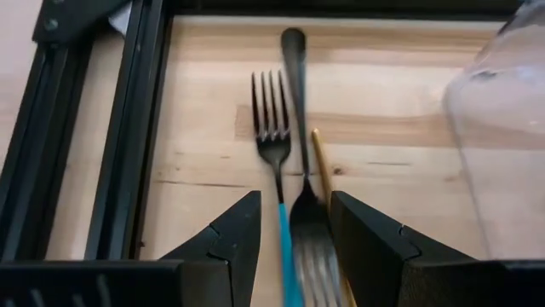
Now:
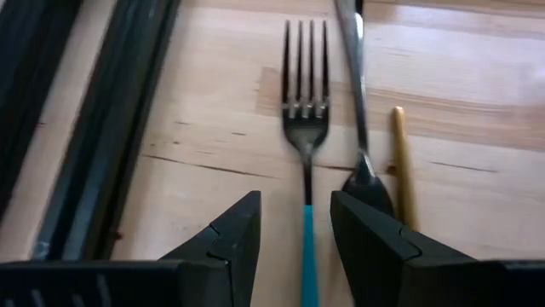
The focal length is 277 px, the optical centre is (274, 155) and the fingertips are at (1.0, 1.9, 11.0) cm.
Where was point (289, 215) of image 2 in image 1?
[269, 216]
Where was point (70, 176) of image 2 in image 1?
[104, 203]
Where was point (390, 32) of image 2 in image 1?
[328, 69]
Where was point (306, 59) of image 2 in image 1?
[270, 99]
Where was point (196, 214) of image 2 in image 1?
[198, 223]
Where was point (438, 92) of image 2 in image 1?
[364, 111]
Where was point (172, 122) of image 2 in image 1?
[173, 153]
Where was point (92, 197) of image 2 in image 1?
[123, 217]
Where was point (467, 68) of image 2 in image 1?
[384, 92]
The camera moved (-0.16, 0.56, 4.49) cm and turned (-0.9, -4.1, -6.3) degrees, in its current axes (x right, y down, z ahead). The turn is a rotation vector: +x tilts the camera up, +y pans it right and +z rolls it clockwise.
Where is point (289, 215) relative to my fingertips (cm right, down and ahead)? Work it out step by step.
Same point in image 1: (269, 216)
Lens distortion: small
Corrected for the turn = (269, 216) rotated by (0.9, 4.1, 6.3) degrees = (282, 212)
Disparity in x = 282 − 289 = -7 px, too small to triangulate
Estimated depth ≈ 11.8 cm
Right of the camera = (x − centre x) × depth / focal length = (289 − 274) × 11.8 / 277 = 0.6 cm
Down from the camera = (y − centre y) × depth / focal length = (215 − 155) × 11.8 / 277 = 2.6 cm
Offset = (right, down, depth) − fingertips = (0.6, 2.6, 11.8) − (1.0, 1.9, 11.0) = (-0.4, 0.7, 0.8) cm
Is that point where the fingertips would close? maybe
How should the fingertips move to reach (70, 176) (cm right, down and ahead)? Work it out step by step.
Same point in image 1: (104, 203)
Lens distortion: small
Corrected for the turn = (104, 203) rotated by (0.9, 4.1, 6.3) degrees = (127, 180)
Disparity in x = 127 − 70 = 57 px
Pixels from centre = 127 − 274 = -147 px
Depth = (focal length × move right − pixels from centre × move ahead) / disparity = (277 × (-0.16) − (-147) × 4.49) / 57 = (-44.32 − (-660.03)) / 57 = 615.71 / 57 = 10.8 cm
Right of the camera = (x − centre x) × depth / focal length = (70 − 274) × 10.8 / 277 = -8.0 cm
Down from the camera = (y − centre y) × depth / focal length = (176 − 155) × 10.8 / 277 = 0.8 cm
Offset = (right, down, depth) − fingertips = (-8.0, 0.8, 10.8) − (1.0, 1.9, 11.0) = (-9.0, -1.1, -0.2) cm
Is that point where the fingertips would close? no
